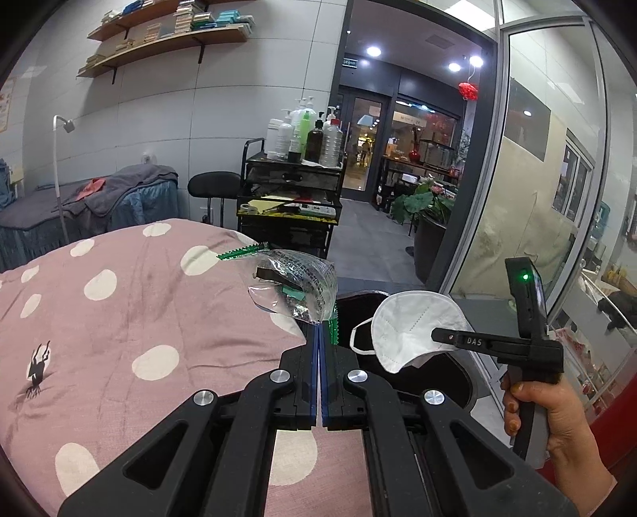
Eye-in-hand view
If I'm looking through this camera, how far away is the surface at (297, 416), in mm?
66
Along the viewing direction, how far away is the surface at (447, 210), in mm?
1959
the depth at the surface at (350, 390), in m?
0.077
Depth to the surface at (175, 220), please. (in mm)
487
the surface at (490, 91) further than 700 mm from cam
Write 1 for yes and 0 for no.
1
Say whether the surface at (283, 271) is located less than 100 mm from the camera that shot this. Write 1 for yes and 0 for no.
0
